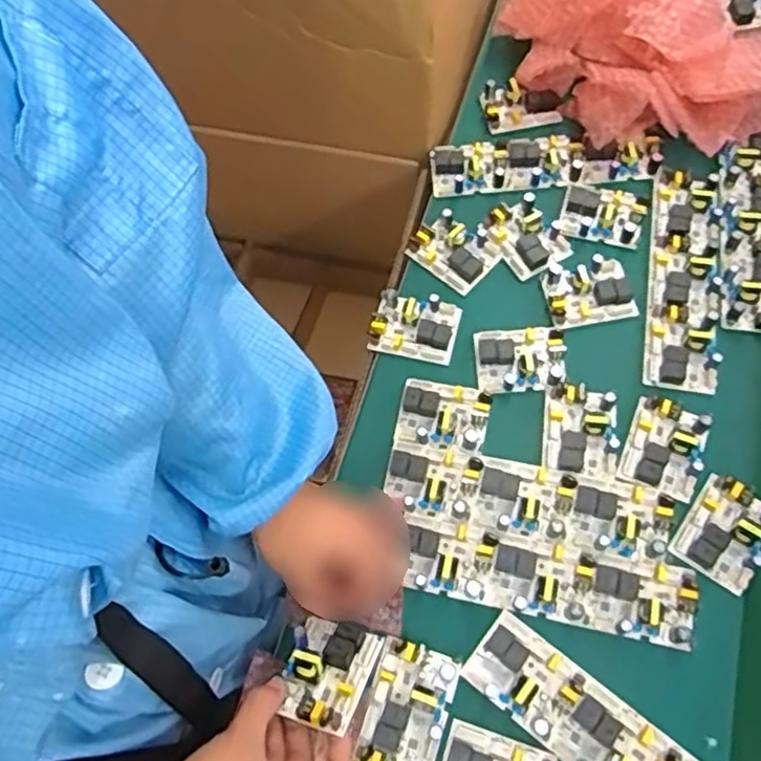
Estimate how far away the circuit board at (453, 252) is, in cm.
70.4
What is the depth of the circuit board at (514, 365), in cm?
64.4
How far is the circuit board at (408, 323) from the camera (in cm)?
66.8
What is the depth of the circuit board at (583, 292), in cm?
66.7
